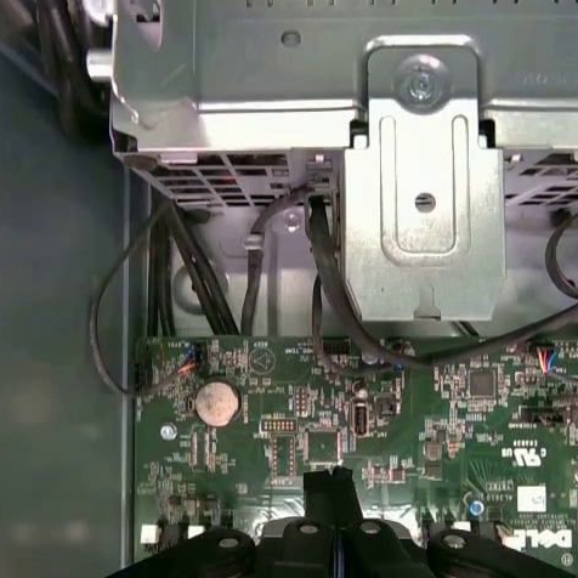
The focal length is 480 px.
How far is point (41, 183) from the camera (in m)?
0.157
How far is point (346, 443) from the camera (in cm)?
22.4
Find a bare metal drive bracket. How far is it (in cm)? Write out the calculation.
Location: (423, 243)
Edges: (423, 38), (423, 317)
Span in the image = 317 - 38 = 279 px
Real span ≈ 8.6 cm
Depth = focal length · real span / span in the image = 480 · 8.6 / 279 = 14.8 cm
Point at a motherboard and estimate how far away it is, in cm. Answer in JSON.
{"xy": [480, 441], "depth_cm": 22.3}
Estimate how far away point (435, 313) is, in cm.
14.5
